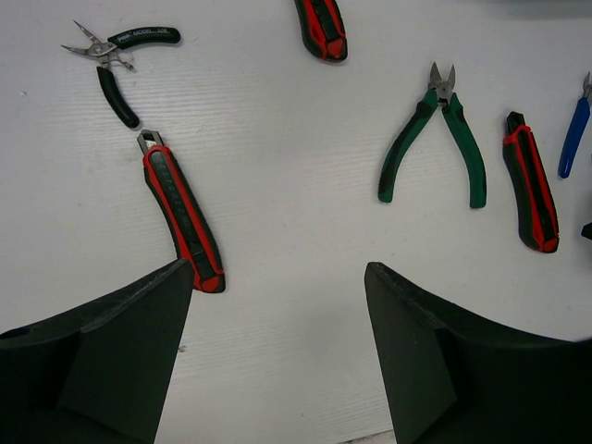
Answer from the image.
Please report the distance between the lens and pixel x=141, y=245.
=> 13.2 inches, roughly.
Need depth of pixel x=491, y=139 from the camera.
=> Pixel x=491, y=139 sits about 15.2 inches away.
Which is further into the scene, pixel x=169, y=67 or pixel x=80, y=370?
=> Pixel x=169, y=67, it's more distant.
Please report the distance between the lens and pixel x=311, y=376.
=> Approximately 14.6 inches.
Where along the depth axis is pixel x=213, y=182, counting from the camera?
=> Pixel x=213, y=182 sits about 13.4 inches away.
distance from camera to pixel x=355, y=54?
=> The depth is 14.0 inches.
